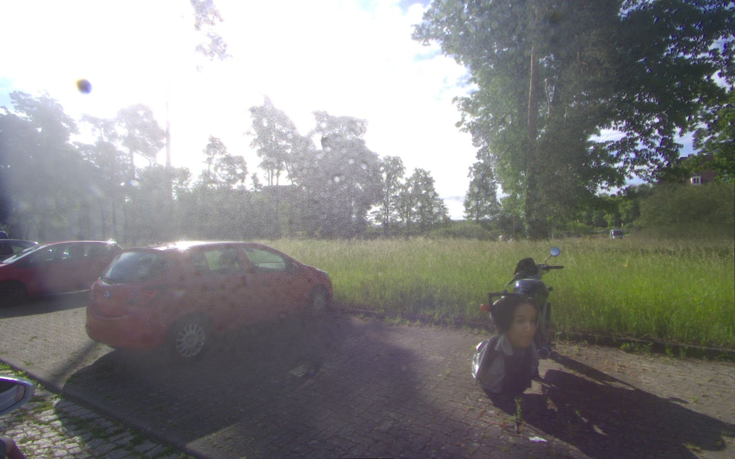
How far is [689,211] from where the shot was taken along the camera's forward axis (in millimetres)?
73090

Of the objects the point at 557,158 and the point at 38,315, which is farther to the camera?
the point at 557,158

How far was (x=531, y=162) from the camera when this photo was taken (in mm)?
22526

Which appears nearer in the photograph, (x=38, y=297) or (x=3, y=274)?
(x=3, y=274)

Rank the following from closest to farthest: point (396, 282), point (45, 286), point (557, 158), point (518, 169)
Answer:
1. point (396, 282)
2. point (45, 286)
3. point (557, 158)
4. point (518, 169)

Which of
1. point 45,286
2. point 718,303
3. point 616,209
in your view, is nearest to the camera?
point 718,303

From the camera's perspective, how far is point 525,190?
76.1 ft

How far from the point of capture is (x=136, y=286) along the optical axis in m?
4.44

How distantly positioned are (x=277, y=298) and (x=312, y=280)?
2.96 feet

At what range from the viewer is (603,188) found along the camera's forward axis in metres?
22.5

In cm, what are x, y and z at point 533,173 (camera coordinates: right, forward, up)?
(998, 2262, 367)

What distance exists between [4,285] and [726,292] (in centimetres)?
1434

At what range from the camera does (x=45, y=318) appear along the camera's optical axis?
740 centimetres

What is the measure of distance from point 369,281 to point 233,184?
7007 centimetres

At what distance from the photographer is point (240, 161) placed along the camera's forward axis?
74.3 meters

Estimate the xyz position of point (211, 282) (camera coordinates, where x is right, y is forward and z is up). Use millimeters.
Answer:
(-2053, 4927, -580)

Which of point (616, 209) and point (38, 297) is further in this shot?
point (616, 209)

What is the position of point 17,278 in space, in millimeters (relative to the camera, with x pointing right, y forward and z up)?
(-8600, 9225, -986)

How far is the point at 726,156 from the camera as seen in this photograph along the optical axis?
37.8 metres

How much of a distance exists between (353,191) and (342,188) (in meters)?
4.61

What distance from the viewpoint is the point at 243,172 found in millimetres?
74397

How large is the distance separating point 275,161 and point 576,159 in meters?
39.1

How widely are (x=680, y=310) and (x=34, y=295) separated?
14156mm
